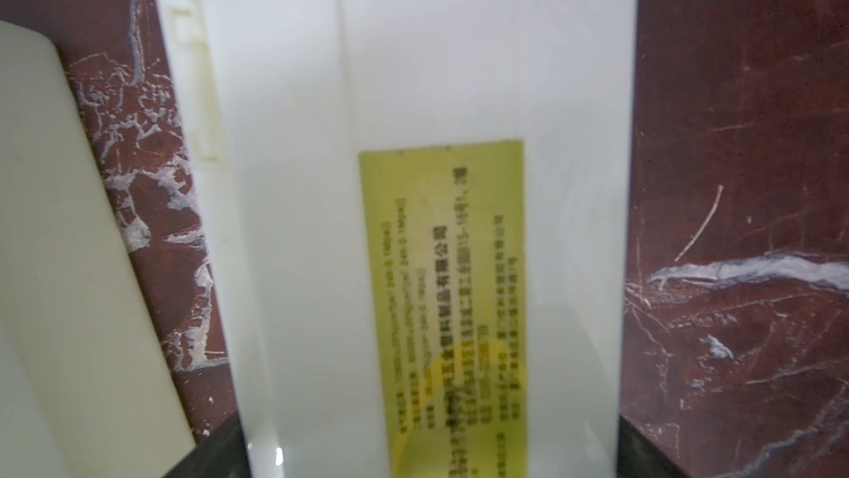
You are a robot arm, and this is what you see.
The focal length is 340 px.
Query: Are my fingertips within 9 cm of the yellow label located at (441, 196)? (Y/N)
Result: Y
